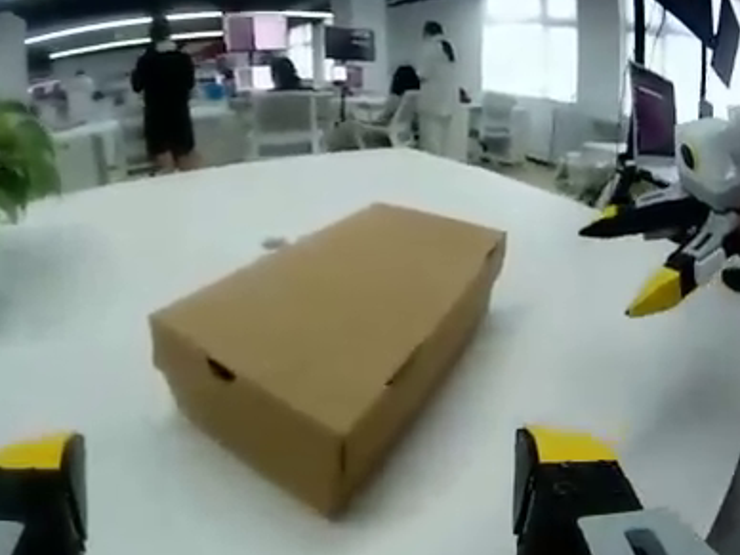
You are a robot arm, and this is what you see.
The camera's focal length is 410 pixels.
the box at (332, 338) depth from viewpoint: 0.23 meters
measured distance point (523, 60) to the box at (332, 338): 5.66 meters
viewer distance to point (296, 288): 0.28 meters
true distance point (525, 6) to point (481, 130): 2.07 meters
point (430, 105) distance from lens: 3.52 meters
